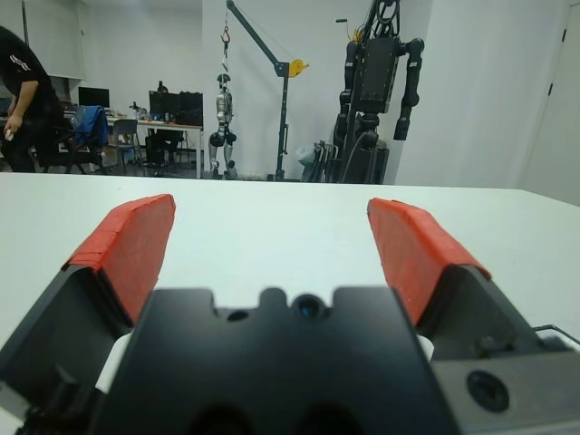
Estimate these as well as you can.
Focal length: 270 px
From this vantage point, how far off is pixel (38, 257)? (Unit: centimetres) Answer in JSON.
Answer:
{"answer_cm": 28.0}
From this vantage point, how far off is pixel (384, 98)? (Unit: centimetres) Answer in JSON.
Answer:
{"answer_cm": 136.6}
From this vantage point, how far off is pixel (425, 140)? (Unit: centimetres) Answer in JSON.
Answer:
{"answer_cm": 222.3}
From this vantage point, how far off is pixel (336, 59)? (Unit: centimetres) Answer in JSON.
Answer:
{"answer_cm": 227.6}
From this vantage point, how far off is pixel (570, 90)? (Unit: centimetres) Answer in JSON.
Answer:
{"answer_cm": 193.8}
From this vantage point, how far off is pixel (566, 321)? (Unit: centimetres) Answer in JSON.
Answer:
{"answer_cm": 23.0}
